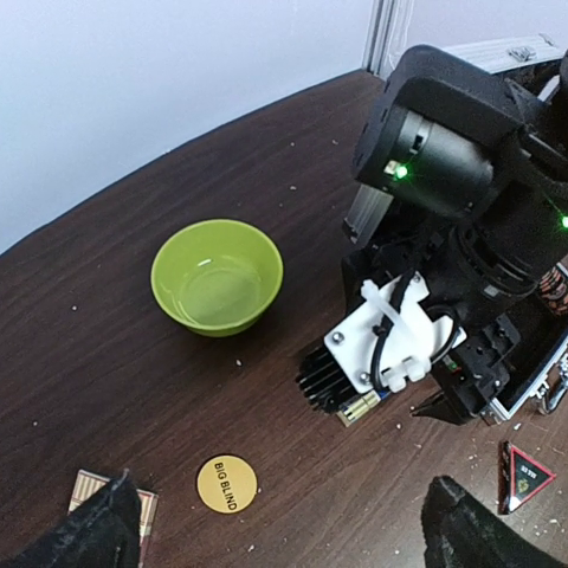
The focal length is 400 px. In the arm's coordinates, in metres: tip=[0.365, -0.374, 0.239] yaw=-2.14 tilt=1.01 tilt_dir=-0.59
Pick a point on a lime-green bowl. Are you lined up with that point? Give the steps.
Lime-green bowl: pixel (218, 269)
Where the gripper would land if lowered vertically: (270, 521)
Error right in the image ~ -0.053 m
Error up in the image ~ 0.226 m
Image right, in the arm's axes = (cos(yaw), sin(yaw)) = (cos(-2.14), sin(-2.14)) = (-0.539, -0.842)
Image up, in the arm's axes = (-sin(yaw), cos(yaw)) = (0.842, -0.539)
Move = error right * image right + error up * image up = -0.053 * (-0.539, -0.842) + 0.226 * (0.842, -0.539) = (0.219, -0.077) m
Goal = tip + move = (0.365, -0.374) + (0.219, -0.077) = (0.584, -0.451) m
Distance to move = sqrt(0.219**2 + (-0.077)**2) = 0.232 m
Lined up (within 0.02 m)? 0.232 >= 0.02, so no
